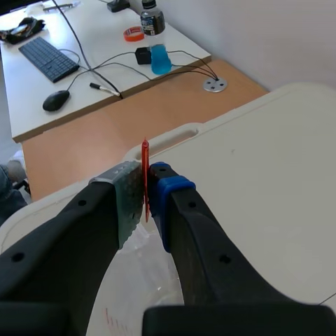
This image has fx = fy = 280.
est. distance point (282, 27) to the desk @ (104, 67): 0.614 metres
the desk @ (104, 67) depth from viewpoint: 0.991 metres
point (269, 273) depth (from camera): 0.278 metres
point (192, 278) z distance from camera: 0.074 metres
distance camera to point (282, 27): 0.636 metres
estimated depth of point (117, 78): 0.934 metres
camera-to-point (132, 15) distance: 1.248 metres
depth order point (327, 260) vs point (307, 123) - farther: point (307, 123)
